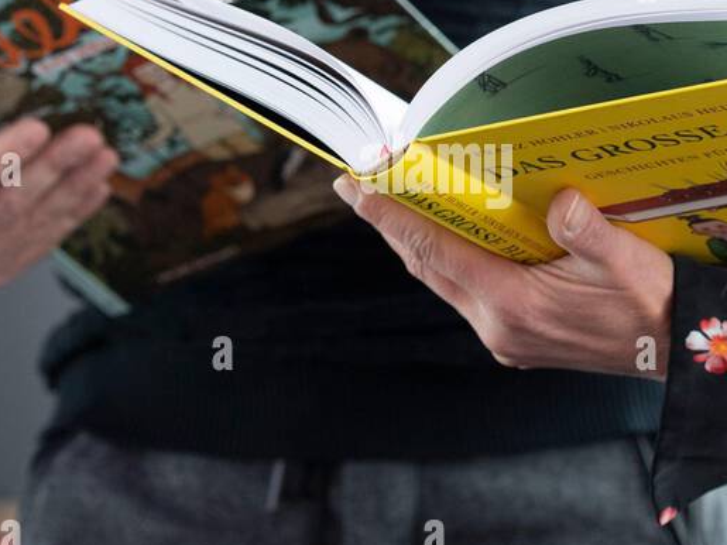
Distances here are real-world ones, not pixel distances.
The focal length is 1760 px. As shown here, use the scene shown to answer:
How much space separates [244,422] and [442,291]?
0.95ft

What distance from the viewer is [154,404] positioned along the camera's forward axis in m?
1.07

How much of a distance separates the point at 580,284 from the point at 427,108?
0.40 ft

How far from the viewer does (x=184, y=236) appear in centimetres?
108

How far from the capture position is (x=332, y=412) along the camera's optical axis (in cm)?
103

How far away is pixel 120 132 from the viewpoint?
102 centimetres

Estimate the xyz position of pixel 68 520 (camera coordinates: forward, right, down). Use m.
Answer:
(1.09, -0.18, 0.15)

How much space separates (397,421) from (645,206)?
1.14 feet

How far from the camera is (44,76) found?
981mm

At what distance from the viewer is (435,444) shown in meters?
1.02

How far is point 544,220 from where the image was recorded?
2.38 ft

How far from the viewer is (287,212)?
1053 millimetres

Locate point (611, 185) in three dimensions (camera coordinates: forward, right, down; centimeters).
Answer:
(69, 10, -3)

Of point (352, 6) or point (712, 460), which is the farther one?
point (352, 6)

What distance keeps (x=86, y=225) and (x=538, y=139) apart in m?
0.50

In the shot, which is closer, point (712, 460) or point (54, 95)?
point (712, 460)

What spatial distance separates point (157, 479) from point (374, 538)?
0.48 feet

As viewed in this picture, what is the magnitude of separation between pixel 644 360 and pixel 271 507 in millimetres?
346

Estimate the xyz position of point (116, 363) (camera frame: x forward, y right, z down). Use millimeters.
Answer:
(1103, -154, 57)

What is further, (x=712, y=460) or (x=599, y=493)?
(x=599, y=493)

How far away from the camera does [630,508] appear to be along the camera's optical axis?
1.02 metres
